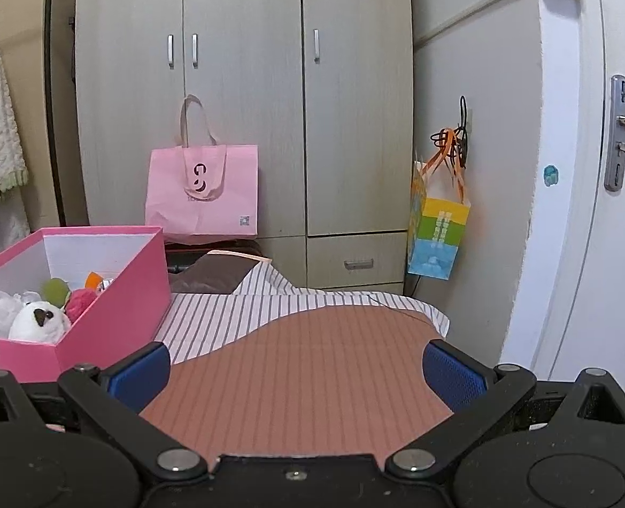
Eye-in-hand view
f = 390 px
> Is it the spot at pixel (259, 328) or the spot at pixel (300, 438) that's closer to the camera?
Closer: the spot at pixel (300, 438)
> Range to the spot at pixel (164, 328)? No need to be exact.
I'd estimate 0.47 m.
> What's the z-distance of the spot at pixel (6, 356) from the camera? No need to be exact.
The camera is 0.24 m from the spot at pixel (6, 356).
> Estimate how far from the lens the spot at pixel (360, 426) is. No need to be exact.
The depth is 0.33 m.
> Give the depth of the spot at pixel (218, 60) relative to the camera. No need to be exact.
1.05 m, roughly.
